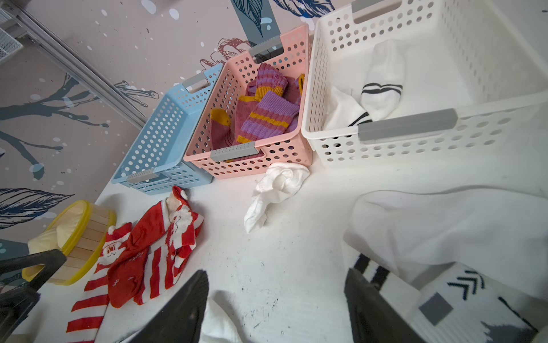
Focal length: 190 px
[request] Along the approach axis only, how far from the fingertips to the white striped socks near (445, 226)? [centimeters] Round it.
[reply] 8cm.
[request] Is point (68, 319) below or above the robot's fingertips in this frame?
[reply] Below.
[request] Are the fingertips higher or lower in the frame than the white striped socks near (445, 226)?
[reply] Lower.
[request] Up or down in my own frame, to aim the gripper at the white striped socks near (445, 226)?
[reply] Down.
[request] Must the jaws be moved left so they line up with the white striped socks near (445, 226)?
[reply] No.
